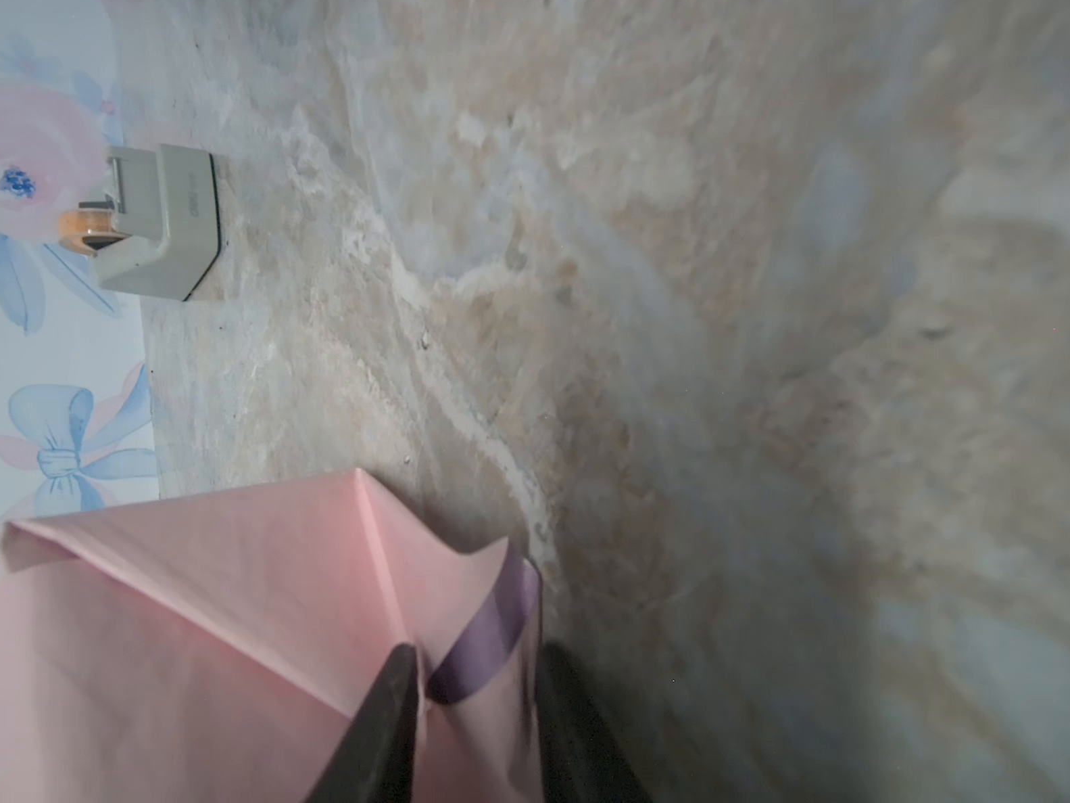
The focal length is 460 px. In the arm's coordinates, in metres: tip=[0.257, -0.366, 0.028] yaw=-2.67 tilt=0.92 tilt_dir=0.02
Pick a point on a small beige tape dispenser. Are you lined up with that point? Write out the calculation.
Small beige tape dispenser: pixel (150, 232)
Going straight down, the gripper lands at: (476, 670)
Offset right in the picture ≈ -0.225 m
Offset up in the picture ≈ 0.119 m
Picture right, in the arm's axes = (cos(yaw), sin(yaw)) = (cos(-2.67), sin(-2.67)) = (-0.891, -0.454)
Picture up, in the arm's axes = (-sin(yaw), cos(yaw)) = (0.454, -0.891)
Move = offset right * picture right + offset up * picture up = -0.225 * (-0.891, -0.454) + 0.119 * (0.454, -0.891) = (0.255, -0.004) m
New position = tip + move = (0.257, -0.366) + (0.255, -0.004) = (0.512, -0.370) m
Length of the move = sqrt(0.255^2 + (-0.004)^2) = 0.255 m
Lined up (within 0.02 m)? 0.255 >= 0.02, so no
